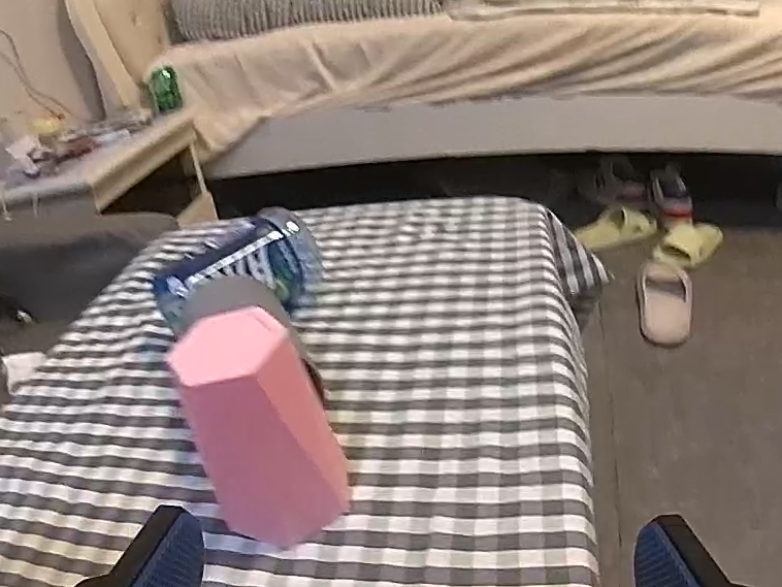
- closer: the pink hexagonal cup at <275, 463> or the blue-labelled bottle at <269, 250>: pink hexagonal cup
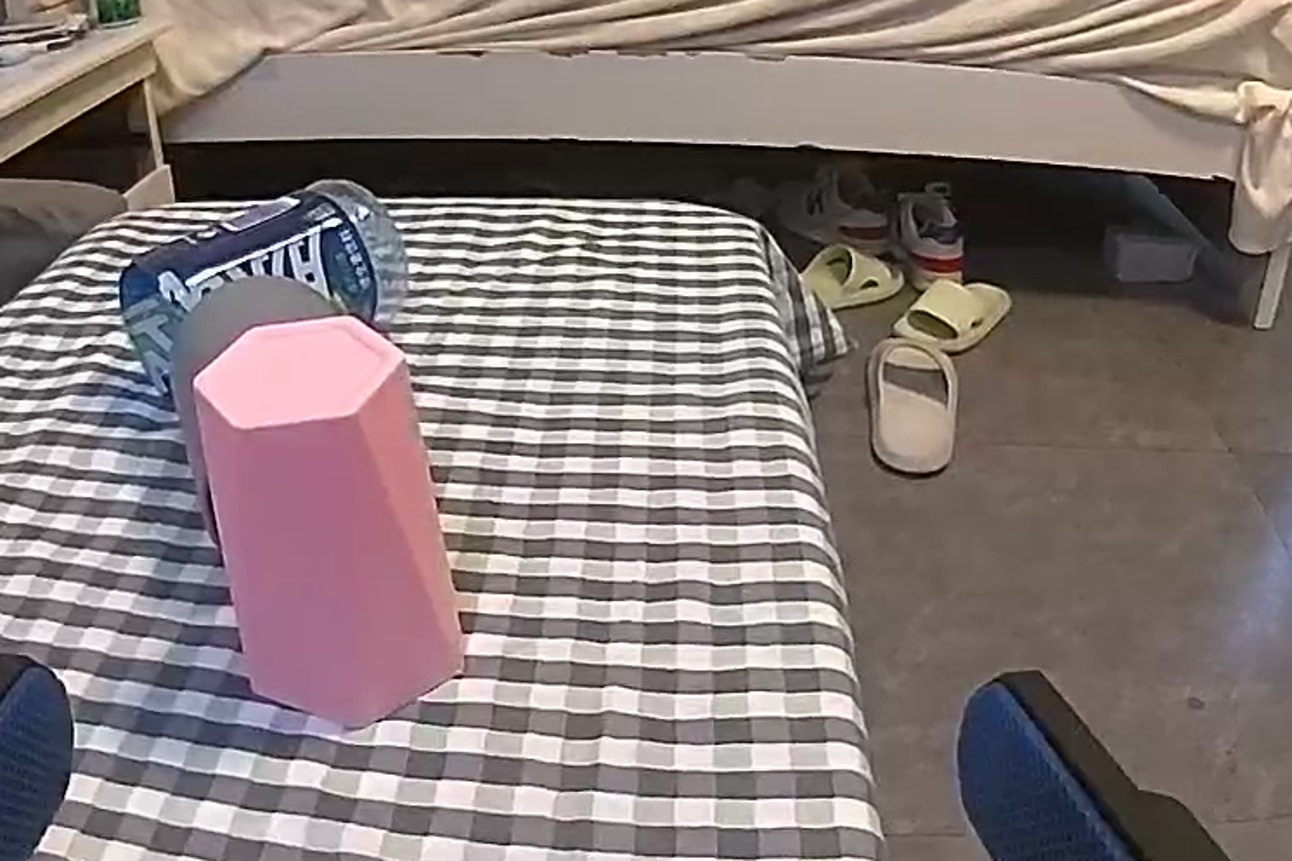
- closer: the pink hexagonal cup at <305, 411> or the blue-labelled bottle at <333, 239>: pink hexagonal cup
